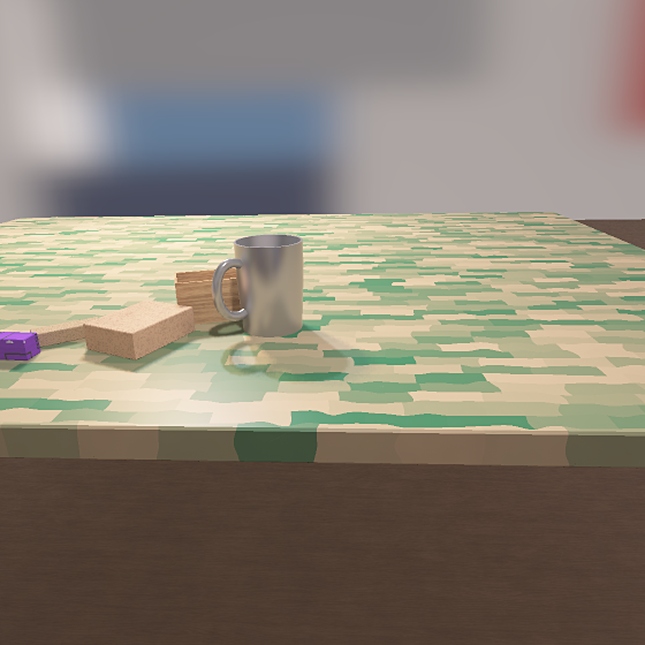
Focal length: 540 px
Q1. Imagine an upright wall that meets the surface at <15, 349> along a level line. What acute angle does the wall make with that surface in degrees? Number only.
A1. 0

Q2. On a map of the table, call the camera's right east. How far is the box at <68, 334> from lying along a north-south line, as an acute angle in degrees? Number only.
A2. 57

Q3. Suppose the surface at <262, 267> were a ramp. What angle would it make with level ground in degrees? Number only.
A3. 89

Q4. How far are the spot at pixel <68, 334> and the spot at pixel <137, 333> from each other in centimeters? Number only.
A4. 10

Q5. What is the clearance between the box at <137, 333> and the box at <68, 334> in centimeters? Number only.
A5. 2

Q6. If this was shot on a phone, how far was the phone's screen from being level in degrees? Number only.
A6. 70

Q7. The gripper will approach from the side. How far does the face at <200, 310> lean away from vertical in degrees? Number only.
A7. 0

